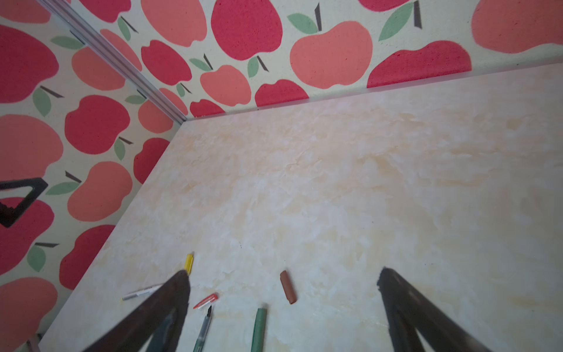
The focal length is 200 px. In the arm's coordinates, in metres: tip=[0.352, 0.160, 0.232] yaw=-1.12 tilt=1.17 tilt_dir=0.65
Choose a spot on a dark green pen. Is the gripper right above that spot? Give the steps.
Dark green pen: at (200, 339)
Going straight down, the gripper lands at: (356, 316)
Error right in the picture ≈ -0.255 m
Error up in the picture ≈ -0.023 m
Picture right, in the arm's axes = (cos(yaw), sin(yaw)) = (cos(-1.12), sin(-1.12)) = (0.436, -0.900)
Picture up, in the arm's axes = (-sin(yaw), cos(yaw)) = (0.900, 0.436)
Move = error right * picture right + error up * picture up = -0.255 * (0.436, -0.900) + (-0.023) * (0.900, 0.436) = (-0.132, 0.219) m
Target = tip + move = (0.352, 0.160) + (-0.132, 0.219) = (0.220, 0.379) m
Distance to move = sqrt((-0.132)^2 + 0.219^2) = 0.256 m
Lined up (within 0.02 m)? 0.256 >= 0.02, so no
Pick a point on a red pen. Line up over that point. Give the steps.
Red pen: at (212, 297)
Going straight down, the gripper lands at: (356, 316)
Error right in the picture ≈ -0.245 m
Error up in the picture ≈ 0.031 m
Picture right, in the arm's axes = (cos(yaw), sin(yaw)) = (cos(-1.12), sin(-1.12)) = (0.436, -0.900)
Picture up, in the arm's axes = (-sin(yaw), cos(yaw)) = (0.900, 0.436)
Move = error right * picture right + error up * picture up = -0.245 * (0.436, -0.900) + 0.031 * (0.900, 0.436) = (-0.079, 0.234) m
Target = tip + move = (0.352, 0.160) + (-0.079, 0.234) = (0.273, 0.394) m
Distance to move = sqrt((-0.079)^2 + 0.234^2) = 0.247 m
Lined up before moving (within 0.02 m)? 0.247 >= 0.02, so no
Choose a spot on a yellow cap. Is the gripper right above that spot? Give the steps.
Yellow cap: at (190, 255)
Going straight down, the gripper lands at: (356, 316)
Error right in the picture ≈ -0.322 m
Error up in the picture ≈ 0.106 m
Picture right, in the arm's axes = (cos(yaw), sin(yaw)) = (cos(-1.12), sin(-1.12)) = (0.436, -0.900)
Picture up, in the arm's axes = (-sin(yaw), cos(yaw)) = (0.900, 0.436)
Move = error right * picture right + error up * picture up = -0.322 * (0.436, -0.900) + 0.106 * (0.900, 0.436) = (-0.045, 0.336) m
Target = tip + move = (0.352, 0.160) + (-0.045, 0.336) = (0.307, 0.496) m
Distance to move = sqrt((-0.045)^2 + 0.336^2) = 0.339 m
Lined up (within 0.02 m)? 0.339 >= 0.02, so no
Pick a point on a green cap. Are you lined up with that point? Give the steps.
Green cap: at (261, 314)
Going straight down, the gripper lands at: (356, 316)
Error right in the picture ≈ -0.138 m
Error up in the picture ≈ 0.004 m
Picture right, in the arm's axes = (cos(yaw), sin(yaw)) = (cos(-1.12), sin(-1.12)) = (0.436, -0.900)
Picture up, in the arm's axes = (-sin(yaw), cos(yaw)) = (0.900, 0.436)
Move = error right * picture right + error up * picture up = -0.138 * (0.436, -0.900) + 0.004 * (0.900, 0.436) = (-0.057, 0.126) m
Target = tip + move = (0.352, 0.160) + (-0.057, 0.126) = (0.295, 0.286) m
Distance to move = sqrt((-0.057)^2 + 0.126^2) = 0.138 m
Lined up (within 0.02 m)? 0.138 >= 0.02, so no
